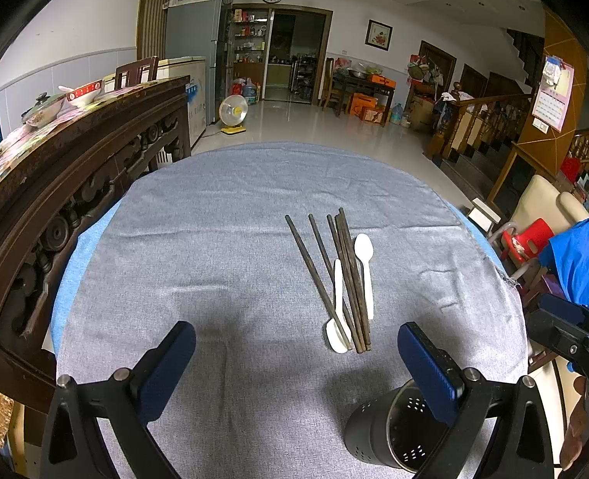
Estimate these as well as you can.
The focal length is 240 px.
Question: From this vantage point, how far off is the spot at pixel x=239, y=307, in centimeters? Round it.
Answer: About 30 cm.

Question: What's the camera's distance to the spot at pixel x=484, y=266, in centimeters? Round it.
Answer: About 43 cm.

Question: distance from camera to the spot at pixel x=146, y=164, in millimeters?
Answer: About 480 mm.

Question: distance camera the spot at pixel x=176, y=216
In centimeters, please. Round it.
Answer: About 42 cm.

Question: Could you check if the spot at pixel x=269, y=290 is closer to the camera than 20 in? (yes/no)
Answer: Yes.

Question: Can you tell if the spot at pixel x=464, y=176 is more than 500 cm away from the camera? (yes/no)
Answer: No.

